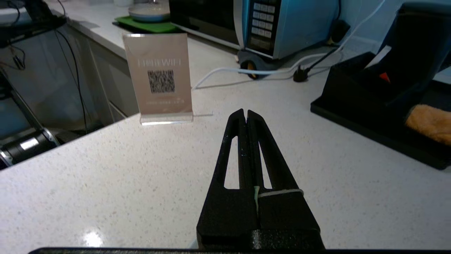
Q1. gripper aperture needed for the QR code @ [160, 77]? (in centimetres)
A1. The QR code @ [160, 77]: about 4.2 centimetres.

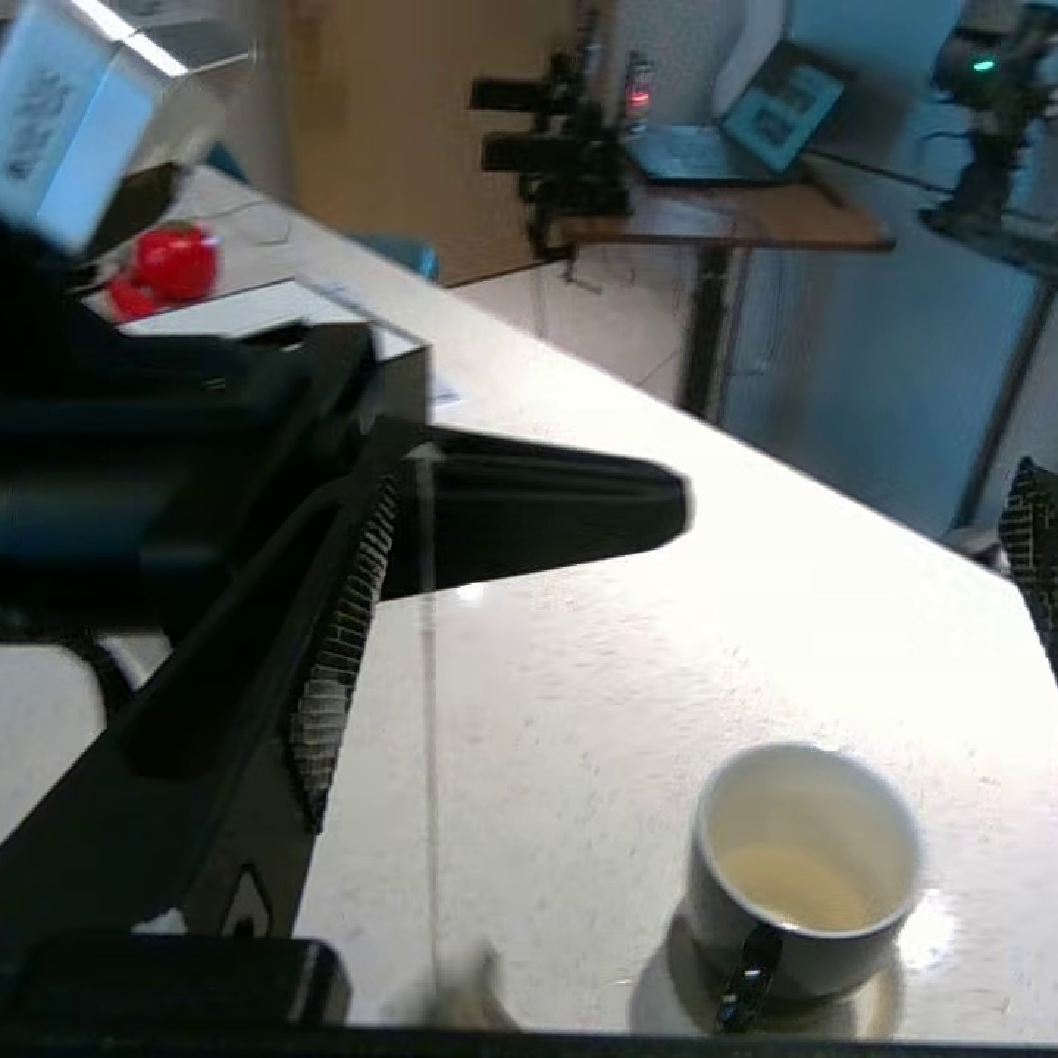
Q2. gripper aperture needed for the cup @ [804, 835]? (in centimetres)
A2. The cup @ [804, 835]: about 9.5 centimetres.

